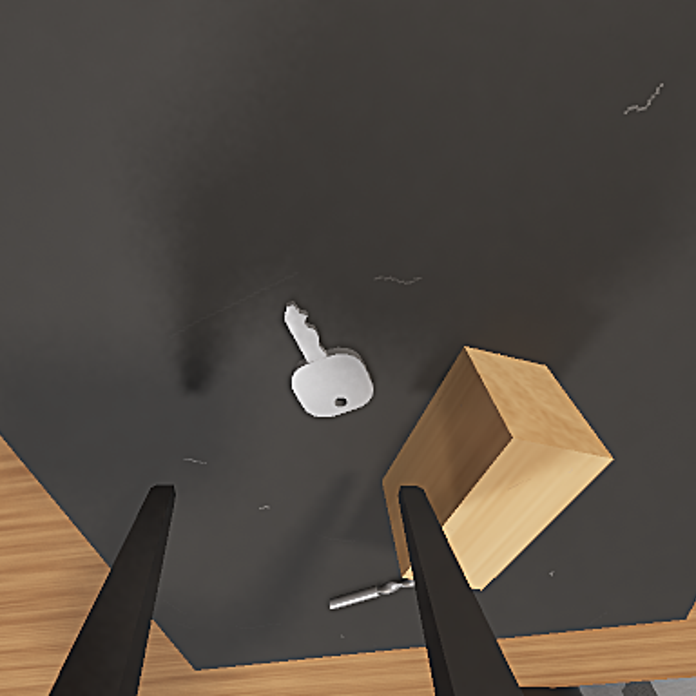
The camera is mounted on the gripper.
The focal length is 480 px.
[request] Would the gripper have to move left or right to meet the block?
[reply] right
[request] from the fingertips, is the drill bit under 2 inches away
[reply] nope
[request] Where's the key relative to the claw, left or right?
[reply] right
[request] Is the spot at (140, 194) on the gripper's line, within 2 inches?
[reply] nope
[request] Left or right of the gripper: the spot at (664, 127)?
[reply] right
[request] The key: how far in front of the fingers, along the direction the hand points in inches? Roughly is fine. Spell it out.
[reply] one inch
